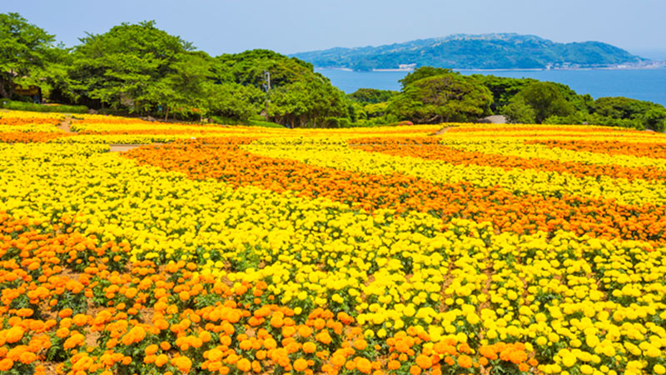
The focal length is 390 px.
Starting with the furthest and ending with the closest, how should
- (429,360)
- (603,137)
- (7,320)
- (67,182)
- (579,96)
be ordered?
(579,96)
(603,137)
(67,182)
(7,320)
(429,360)

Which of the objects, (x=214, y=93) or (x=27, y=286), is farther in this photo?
(x=214, y=93)

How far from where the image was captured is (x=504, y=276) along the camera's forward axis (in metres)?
6.31

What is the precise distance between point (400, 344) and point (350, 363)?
61 centimetres

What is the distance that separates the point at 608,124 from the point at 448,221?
49.3 meters

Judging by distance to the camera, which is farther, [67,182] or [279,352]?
[67,182]

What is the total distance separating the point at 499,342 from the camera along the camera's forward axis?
455 centimetres

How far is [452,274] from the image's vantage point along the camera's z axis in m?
6.55

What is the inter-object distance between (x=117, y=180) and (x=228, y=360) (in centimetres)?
907

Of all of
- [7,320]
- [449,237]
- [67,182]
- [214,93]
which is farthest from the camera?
[214,93]

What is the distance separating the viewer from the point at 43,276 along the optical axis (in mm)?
5512

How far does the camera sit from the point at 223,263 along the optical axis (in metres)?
6.96

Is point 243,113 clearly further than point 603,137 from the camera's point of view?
Yes

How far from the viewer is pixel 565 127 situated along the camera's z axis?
32.7m

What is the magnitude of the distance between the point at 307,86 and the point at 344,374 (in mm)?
47014

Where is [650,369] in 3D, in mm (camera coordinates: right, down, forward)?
(3614, 2070, 4457)

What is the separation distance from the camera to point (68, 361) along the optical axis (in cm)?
431

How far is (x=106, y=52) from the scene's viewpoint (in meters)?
39.6

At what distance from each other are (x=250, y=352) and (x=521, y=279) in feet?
15.8

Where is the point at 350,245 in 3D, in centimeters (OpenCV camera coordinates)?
(33, 108, 730)

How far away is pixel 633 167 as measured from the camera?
15.3 meters

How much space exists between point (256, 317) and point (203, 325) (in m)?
0.84

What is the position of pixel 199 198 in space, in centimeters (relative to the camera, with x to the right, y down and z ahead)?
(-332, 28, 973)
